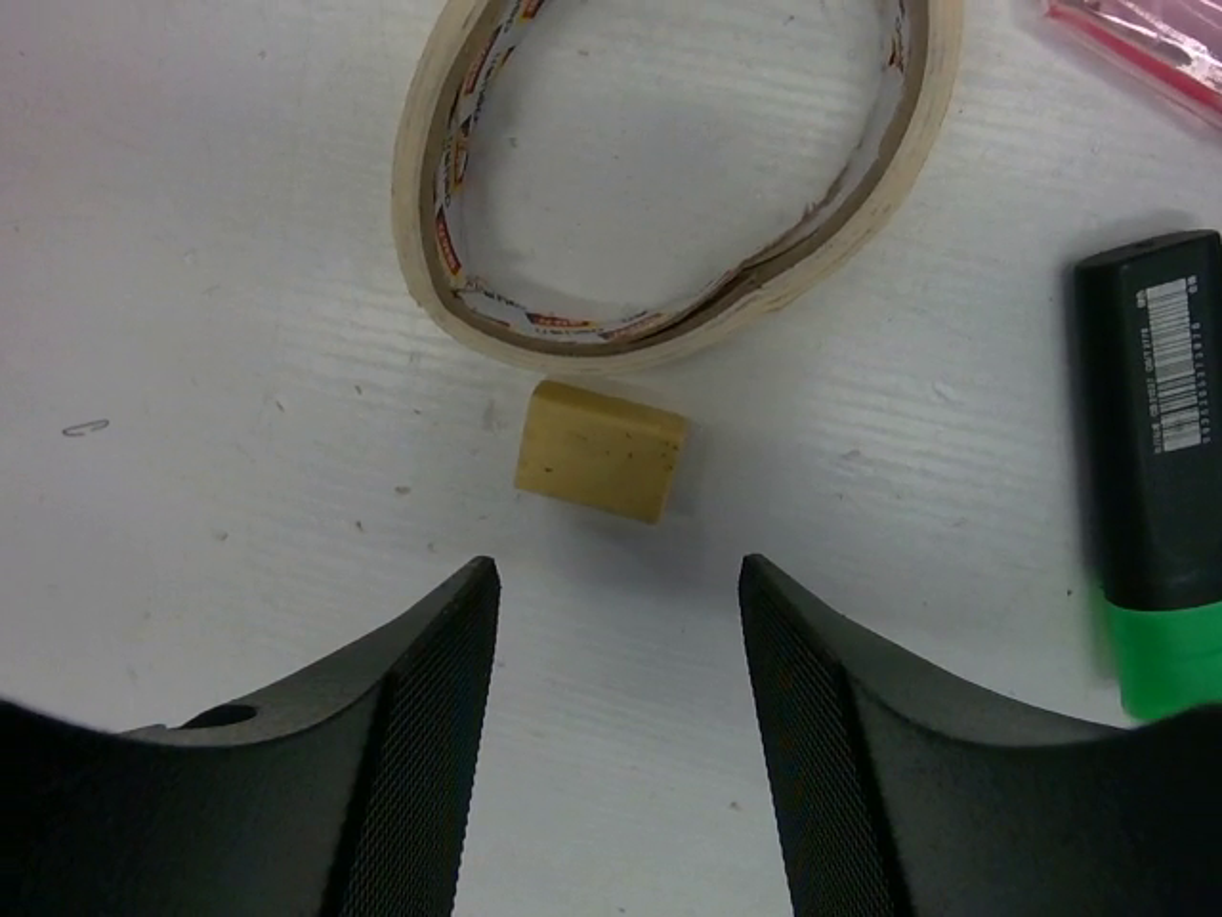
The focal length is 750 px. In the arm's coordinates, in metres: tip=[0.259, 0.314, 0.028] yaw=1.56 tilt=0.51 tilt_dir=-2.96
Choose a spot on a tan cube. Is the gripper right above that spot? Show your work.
Tan cube: pixel (596, 449)
Going straight down, the gripper lands at: (631, 510)
Error right in the picture ≈ -0.006 m
Error up in the picture ≈ 0.019 m
Picture right, in the arm's axes = (cos(yaw), sin(yaw)) = (cos(1.56), sin(1.56)) = (0.011, 1.000)
Picture up, in the arm's axes = (-sin(yaw), cos(yaw)) = (-1.000, 0.011)
Move = error right · picture right + error up · picture up = -0.006 · (0.011, 1.000) + 0.019 · (-1.000, 0.011) = (-0.019, -0.006) m
Target = tip + move = (0.259, 0.314) + (-0.019, -0.006) = (0.240, 0.308) m
Distance to move = √((-0.019)² + (-0.006)²) = 0.01992 m
Lined up (within 0.02 m)? 0.01992 < 0.02, so yes
